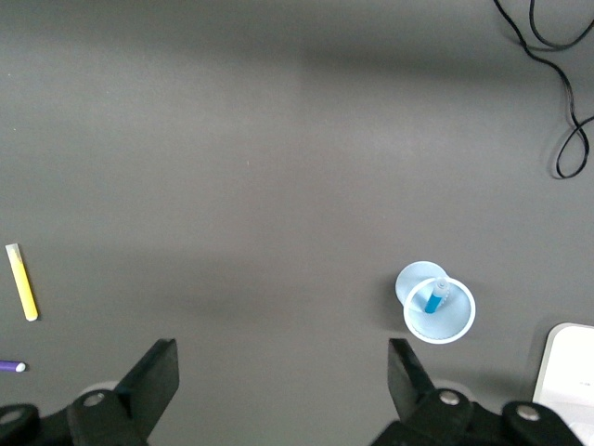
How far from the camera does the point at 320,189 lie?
544 millimetres

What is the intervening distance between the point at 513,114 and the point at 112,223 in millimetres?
630

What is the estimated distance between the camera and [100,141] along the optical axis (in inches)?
21.86

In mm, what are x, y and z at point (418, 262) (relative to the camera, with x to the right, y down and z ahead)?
(182, 58, 550)

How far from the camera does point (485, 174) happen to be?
52.5 centimetres

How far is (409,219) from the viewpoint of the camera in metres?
0.54

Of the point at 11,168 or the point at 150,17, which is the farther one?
the point at 11,168

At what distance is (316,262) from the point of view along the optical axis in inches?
22.07

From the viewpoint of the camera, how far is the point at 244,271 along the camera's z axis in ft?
1.87

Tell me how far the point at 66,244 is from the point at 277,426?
1.523 feet

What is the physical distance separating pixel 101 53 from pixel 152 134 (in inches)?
5.53

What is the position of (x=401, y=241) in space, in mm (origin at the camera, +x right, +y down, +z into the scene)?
(155, 25, 547)

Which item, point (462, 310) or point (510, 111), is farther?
point (510, 111)

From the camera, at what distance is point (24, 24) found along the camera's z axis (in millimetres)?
537

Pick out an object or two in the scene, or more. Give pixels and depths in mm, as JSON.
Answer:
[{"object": "blue cup", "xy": [458, 325], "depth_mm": 473}]

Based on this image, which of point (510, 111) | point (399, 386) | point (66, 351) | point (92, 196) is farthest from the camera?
point (66, 351)

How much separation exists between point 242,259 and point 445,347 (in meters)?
0.35

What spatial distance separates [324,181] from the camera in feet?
1.78
